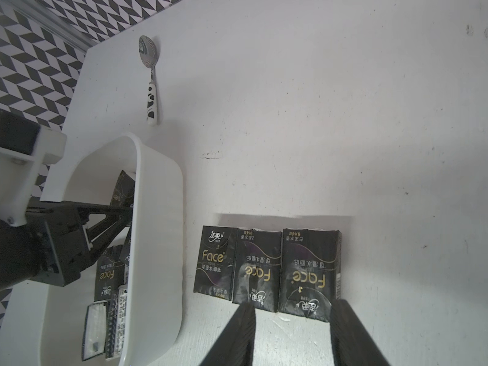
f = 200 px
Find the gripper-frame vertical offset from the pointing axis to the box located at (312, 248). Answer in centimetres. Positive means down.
2.0

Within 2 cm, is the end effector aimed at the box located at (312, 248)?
Nope

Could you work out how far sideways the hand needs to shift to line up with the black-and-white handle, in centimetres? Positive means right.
-19.8

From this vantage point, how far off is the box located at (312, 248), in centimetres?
15.7

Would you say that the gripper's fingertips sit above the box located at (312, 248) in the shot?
Nope

